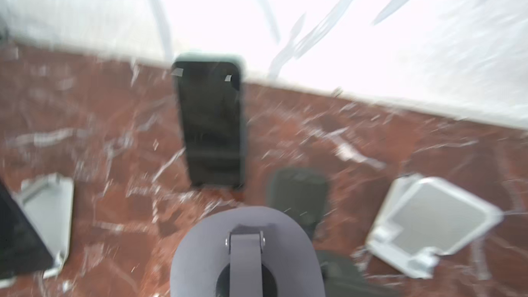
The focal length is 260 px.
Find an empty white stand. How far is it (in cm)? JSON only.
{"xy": [432, 223], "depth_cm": 25.7}
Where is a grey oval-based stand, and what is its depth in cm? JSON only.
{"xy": [197, 271], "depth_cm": 14.2}
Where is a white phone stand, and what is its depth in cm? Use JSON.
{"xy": [50, 211], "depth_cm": 33.5}
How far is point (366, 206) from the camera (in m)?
0.337
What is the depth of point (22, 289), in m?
0.306
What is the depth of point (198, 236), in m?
0.145
